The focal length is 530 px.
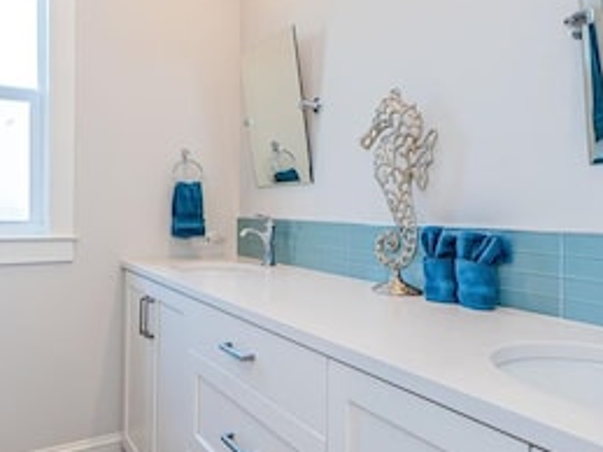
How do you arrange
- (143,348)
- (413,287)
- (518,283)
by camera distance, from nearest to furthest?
(518,283) → (413,287) → (143,348)

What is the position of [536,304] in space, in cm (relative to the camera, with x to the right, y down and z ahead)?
(56, 18, 126)

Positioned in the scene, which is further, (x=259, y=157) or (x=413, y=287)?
(x=259, y=157)

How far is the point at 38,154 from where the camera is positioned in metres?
2.26

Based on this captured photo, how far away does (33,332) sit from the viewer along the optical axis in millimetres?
2200

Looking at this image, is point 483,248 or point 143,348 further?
point 143,348

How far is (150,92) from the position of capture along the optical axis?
7.98 ft

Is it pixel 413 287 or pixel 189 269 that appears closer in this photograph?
pixel 413 287

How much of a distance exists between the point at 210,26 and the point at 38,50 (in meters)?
0.78

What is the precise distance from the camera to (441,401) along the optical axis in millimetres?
762

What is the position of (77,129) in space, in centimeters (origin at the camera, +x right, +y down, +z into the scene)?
(-93, -41, 226)

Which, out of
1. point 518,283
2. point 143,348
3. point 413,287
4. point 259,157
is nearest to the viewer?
point 518,283

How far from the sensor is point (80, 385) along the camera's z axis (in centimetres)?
229

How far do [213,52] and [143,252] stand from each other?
1017 millimetres

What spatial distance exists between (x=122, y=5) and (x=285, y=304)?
5.58ft

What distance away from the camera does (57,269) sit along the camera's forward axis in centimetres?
224

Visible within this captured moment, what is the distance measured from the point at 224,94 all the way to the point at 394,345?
6.42 ft

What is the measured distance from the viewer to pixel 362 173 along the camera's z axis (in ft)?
6.14

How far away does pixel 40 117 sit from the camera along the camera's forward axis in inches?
88.2

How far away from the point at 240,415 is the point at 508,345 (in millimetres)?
667

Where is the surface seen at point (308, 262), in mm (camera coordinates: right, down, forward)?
(32, 144, 2150)

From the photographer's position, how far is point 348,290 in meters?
1.66

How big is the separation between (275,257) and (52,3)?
139 cm
